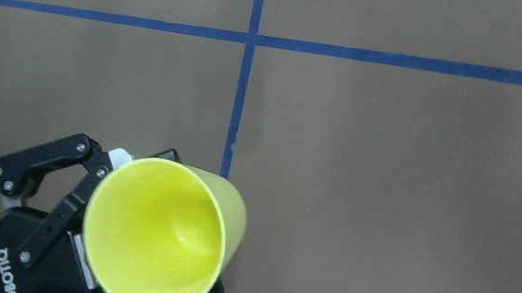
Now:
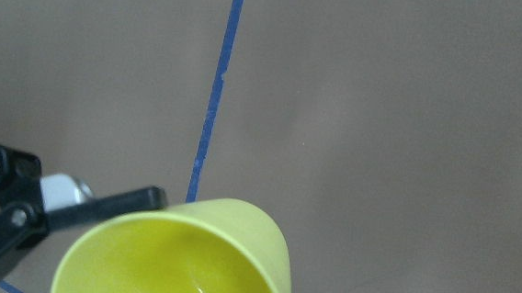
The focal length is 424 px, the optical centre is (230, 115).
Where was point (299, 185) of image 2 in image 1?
[303, 247]
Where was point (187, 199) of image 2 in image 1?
hidden
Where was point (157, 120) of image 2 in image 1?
hidden
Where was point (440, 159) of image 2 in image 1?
[430, 227]
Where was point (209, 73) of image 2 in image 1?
[219, 143]
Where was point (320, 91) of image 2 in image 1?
[320, 162]
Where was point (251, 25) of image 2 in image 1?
[256, 101]
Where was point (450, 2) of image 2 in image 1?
[433, 87]
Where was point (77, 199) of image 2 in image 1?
moved
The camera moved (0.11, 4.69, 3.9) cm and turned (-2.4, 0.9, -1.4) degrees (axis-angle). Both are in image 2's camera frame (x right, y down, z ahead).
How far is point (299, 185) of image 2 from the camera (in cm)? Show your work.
Same point in image 1: (303, 247)
Lens distortion: small
Corrected for the turn = (303, 247) rotated by (2.4, -0.9, 1.4) degrees = (292, 229)
Shift in y = 229 - 185 = 44 px
Pixels from centre = 229 - 115 = 114 px
Depth = (focal length × move down - pixels from centre × move ahead) / shift = (424 × 4.69 - 114 × 3.9) / 44 = (1988.56 - 444.6) / 44 = 1543.96 / 44 = 35.1 cm
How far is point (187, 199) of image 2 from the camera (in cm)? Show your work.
Same point in image 1: hidden, so can't triangulate
Estimated depth ≈ 38.9 cm
